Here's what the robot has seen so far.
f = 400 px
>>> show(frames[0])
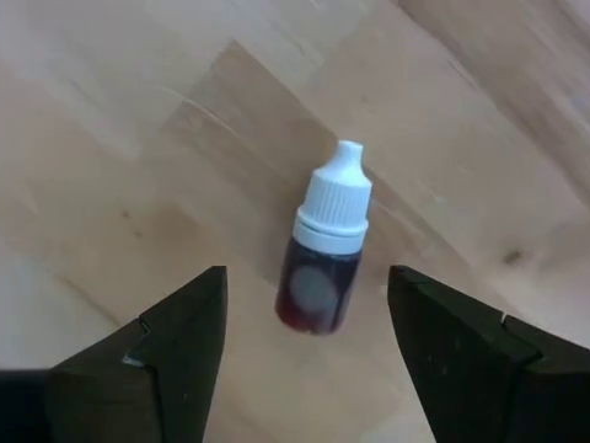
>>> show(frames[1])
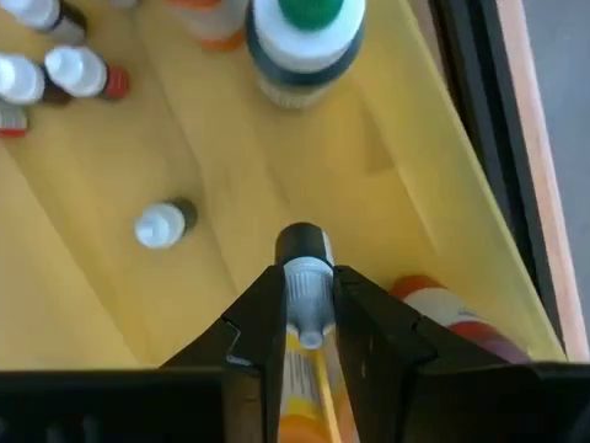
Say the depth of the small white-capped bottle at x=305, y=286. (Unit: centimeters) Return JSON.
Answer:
{"value_cm": 10.6}
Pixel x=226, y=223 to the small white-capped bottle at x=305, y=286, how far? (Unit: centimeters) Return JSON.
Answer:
{"value_cm": 10.4}
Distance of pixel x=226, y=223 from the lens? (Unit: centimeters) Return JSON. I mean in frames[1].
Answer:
{"value_cm": 20.2}
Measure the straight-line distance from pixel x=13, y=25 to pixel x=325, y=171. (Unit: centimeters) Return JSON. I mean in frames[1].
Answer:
{"value_cm": 16.6}
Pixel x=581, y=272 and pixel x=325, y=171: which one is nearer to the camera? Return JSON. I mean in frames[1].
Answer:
{"value": "pixel x=325, y=171"}
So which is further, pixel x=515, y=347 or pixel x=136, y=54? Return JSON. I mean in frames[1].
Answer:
{"value": "pixel x=136, y=54"}
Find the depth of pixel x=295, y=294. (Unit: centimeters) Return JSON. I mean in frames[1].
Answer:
{"value_cm": 10.5}
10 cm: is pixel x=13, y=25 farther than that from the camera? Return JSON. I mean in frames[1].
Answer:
{"value": true}
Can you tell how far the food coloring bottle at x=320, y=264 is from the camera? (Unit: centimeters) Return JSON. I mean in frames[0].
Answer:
{"value_cm": 9.7}
